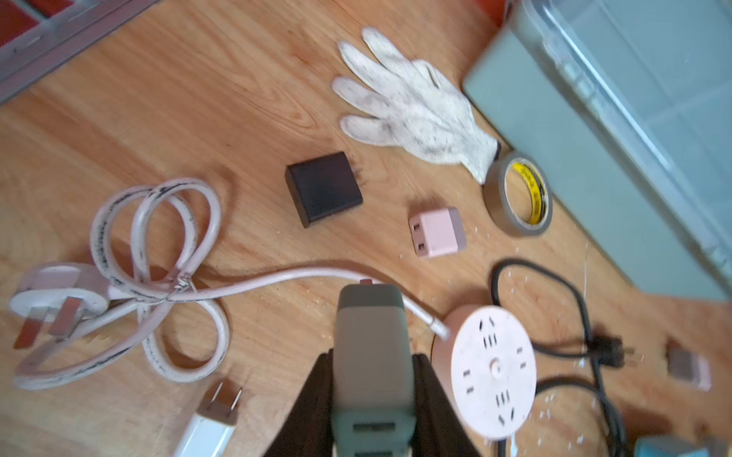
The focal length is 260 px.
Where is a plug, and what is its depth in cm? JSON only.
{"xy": [606, 348], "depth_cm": 30.3}
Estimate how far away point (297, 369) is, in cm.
19.6
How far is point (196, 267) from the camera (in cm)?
17.3
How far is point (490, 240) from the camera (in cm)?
29.6
